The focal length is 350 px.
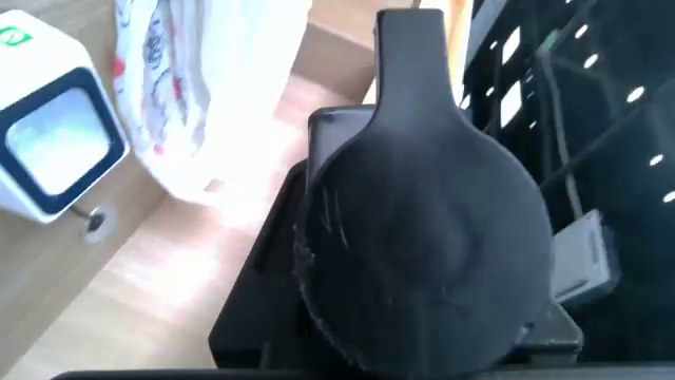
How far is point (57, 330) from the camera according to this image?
40.4 centimetres

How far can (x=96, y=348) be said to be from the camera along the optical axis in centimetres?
40.1

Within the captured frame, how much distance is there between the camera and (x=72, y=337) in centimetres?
40.1

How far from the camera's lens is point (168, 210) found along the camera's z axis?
0.54 m

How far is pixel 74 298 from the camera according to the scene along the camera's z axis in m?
0.44

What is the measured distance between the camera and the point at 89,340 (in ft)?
1.33
